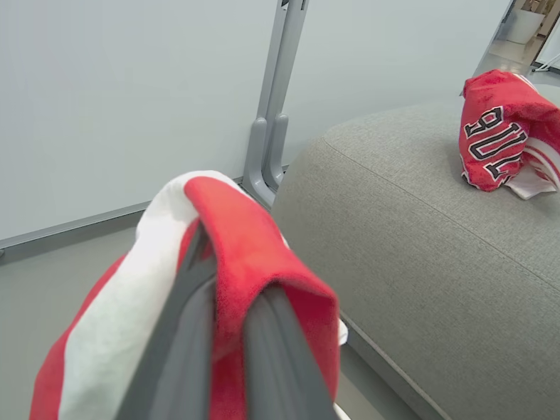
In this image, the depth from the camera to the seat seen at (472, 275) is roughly 42 centimetres.
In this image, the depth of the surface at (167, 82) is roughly 59 centimetres.
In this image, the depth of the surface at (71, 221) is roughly 61 centimetres.
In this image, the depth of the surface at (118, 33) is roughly 48 centimetres.
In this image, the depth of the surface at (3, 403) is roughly 42 centimetres.
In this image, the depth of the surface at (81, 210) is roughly 61 centimetres.
